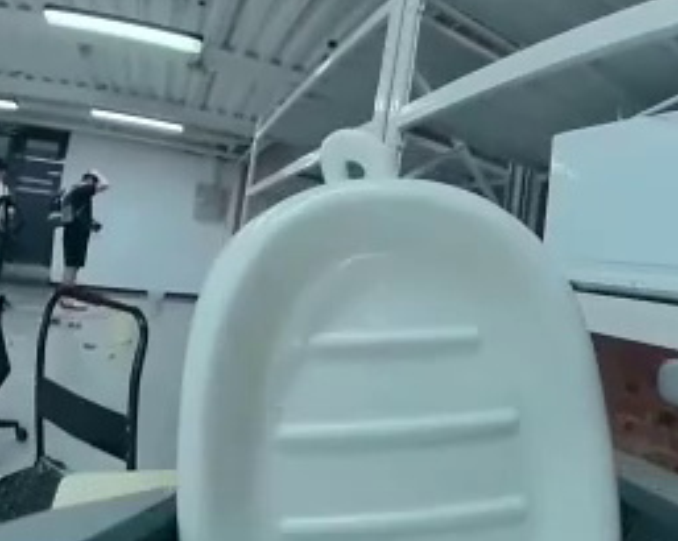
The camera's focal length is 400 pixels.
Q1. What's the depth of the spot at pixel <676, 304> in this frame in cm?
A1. 38 cm or so.

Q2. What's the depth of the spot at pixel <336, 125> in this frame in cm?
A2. 223 cm or so.

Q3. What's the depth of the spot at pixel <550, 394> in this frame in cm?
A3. 6 cm or so.

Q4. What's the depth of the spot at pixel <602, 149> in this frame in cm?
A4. 48 cm or so.

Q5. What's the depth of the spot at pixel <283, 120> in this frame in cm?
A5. 226 cm or so.

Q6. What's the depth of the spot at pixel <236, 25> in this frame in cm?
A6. 299 cm or so.

